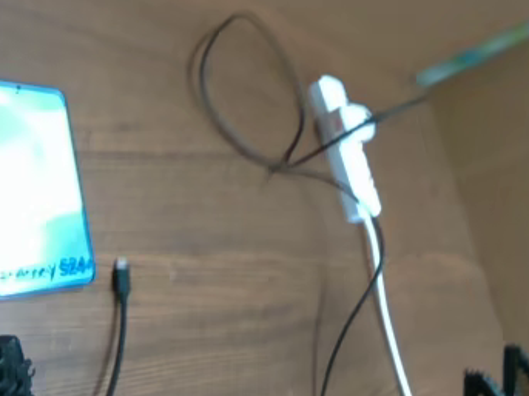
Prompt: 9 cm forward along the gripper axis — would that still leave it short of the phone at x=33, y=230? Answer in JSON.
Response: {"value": true}

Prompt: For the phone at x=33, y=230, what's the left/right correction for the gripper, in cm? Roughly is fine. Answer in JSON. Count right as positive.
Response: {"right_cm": -17}

